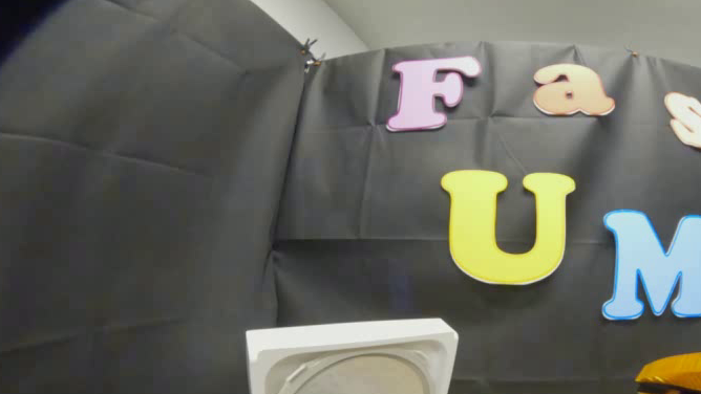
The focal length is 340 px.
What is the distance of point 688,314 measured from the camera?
47.3cm

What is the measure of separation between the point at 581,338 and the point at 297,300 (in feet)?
2.591

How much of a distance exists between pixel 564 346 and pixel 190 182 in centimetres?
105.4

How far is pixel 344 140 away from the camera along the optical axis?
1060mm

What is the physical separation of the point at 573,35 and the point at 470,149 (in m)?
1.916

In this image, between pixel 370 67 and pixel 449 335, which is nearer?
pixel 449 335

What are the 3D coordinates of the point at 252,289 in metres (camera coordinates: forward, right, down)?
(0.886, -0.286, 0.278)

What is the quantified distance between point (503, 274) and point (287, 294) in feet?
2.003

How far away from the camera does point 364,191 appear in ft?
3.165

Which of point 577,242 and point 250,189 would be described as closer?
point 577,242

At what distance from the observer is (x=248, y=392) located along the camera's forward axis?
75.5 centimetres

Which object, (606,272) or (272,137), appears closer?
(606,272)

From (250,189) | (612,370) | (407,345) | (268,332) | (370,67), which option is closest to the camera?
(268,332)

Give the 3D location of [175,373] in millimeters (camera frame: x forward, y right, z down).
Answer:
(618, -449, 426)

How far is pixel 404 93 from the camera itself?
105.8 cm

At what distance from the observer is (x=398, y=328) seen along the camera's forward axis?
343 millimetres

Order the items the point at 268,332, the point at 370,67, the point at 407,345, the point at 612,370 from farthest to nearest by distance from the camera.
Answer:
1. the point at 370,67
2. the point at 612,370
3. the point at 407,345
4. the point at 268,332

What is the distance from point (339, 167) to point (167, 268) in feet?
1.924

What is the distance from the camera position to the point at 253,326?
2.797 feet

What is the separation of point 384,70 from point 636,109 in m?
0.833

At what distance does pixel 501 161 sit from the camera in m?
0.847

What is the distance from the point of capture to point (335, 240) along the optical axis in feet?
3.084

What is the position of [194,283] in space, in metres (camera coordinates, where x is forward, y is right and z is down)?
(0.746, -0.397, 0.213)
